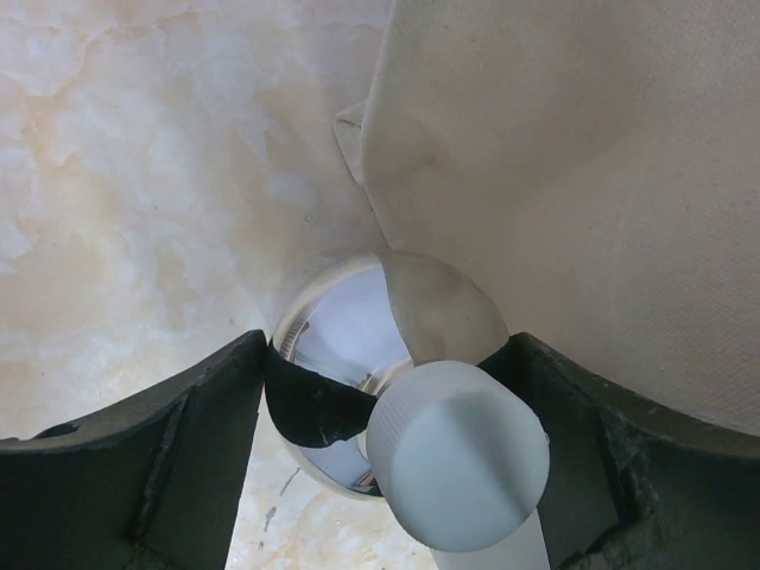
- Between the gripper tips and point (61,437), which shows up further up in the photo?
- the gripper tips
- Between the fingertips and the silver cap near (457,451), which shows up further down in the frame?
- the silver cap near (457,451)
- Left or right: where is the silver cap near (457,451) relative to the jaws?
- right
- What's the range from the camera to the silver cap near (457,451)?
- about 0.08 m
